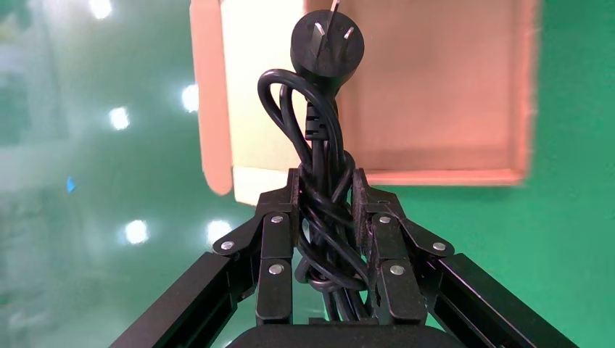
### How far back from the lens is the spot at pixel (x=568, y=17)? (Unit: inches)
That's 10 inches.

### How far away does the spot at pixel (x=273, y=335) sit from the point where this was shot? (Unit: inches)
Roughly 3 inches.

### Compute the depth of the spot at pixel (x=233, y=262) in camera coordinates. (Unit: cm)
Roughly 10 centimetres from the viewpoint.

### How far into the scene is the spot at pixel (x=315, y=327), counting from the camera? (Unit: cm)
Roughly 7 centimetres.

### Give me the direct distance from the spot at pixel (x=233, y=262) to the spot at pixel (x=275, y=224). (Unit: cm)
Approximately 2 centimetres.

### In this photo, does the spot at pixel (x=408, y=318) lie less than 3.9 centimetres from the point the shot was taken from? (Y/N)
N

